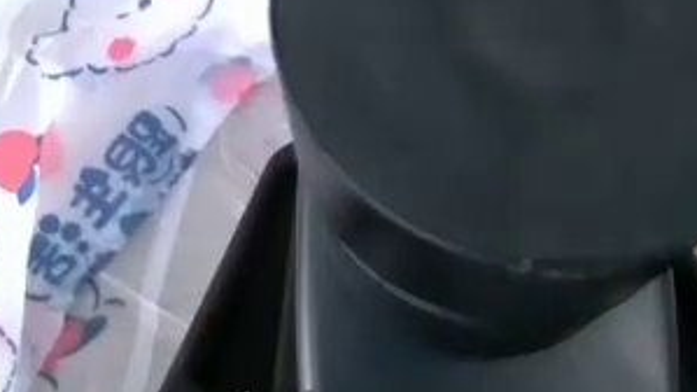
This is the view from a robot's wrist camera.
The bag located at column 73, row 204 — depth?
Options: 14 in | 6 in
14 in
From where this photo was taken, how far away is pixel column 26, row 66?
Options: 8 in | 13 in | 5 in
13 in
Please tell me the depth of pixel column 115, row 332 as seen from the camera.
Options: 13 in | 25 in
13 in
Between pixel column 26, row 66 and pixel column 17, row 234, how far is it?
Options: 2 in | 3 in
3 in
How far off is pixel column 36, row 87 from whoever took this picture?
Options: 34 in | 21 in | 54 in | 13 in
13 in
Tell me the distance between the camera and pixel column 50, row 351.
Options: 13 in | 6 in
13 in
Where along the depth axis is pixel column 171, row 43, counting from the camera?
Options: 26 in | 8 in | 14 in
14 in
whats closer to the camera pixel column 143, row 145 or pixel column 17, row 234
Options: pixel column 17, row 234 | pixel column 143, row 145
pixel column 17, row 234
